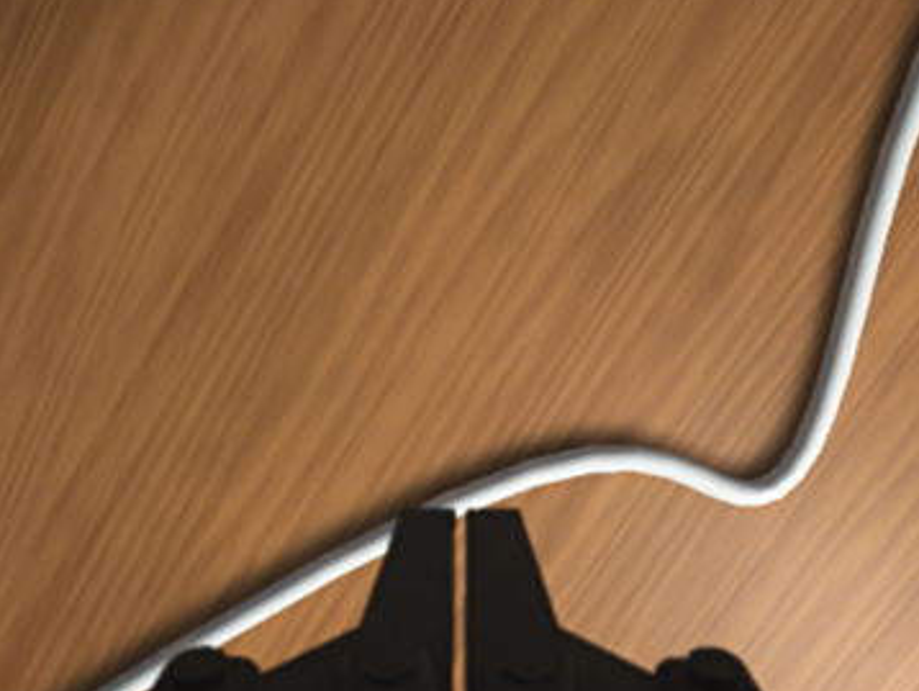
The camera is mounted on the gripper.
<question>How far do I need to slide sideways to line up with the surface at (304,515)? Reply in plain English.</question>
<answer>The arm's lateral step to align the jaws with the surface at (304,515) is 4.3 cm to the left.</answer>
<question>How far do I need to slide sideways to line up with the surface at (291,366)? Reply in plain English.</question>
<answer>The arm's lateral step to align the jaws with the surface at (291,366) is 4.4 cm to the left.</answer>
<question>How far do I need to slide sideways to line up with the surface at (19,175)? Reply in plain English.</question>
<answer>The arm's lateral step to align the jaws with the surface at (19,175) is 10.6 cm to the left.</answer>
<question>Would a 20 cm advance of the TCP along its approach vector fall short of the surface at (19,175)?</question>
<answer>No</answer>
